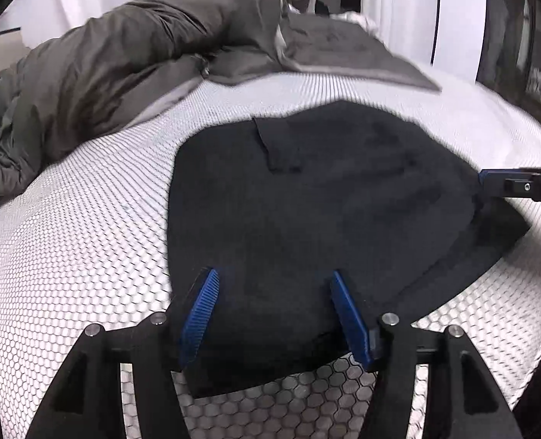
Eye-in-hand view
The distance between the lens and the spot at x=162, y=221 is twenty-five centimetres.
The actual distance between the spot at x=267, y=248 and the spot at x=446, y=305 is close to fifteen centimetres.
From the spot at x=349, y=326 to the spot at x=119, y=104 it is sixty-three centimetres.
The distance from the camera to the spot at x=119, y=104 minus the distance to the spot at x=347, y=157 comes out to twenty-three centimetres.
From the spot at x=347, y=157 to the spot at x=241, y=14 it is sixty-nine centimetres.
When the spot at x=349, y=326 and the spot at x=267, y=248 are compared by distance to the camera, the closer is the spot at x=349, y=326.
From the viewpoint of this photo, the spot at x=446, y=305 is fourteen centimetres away.
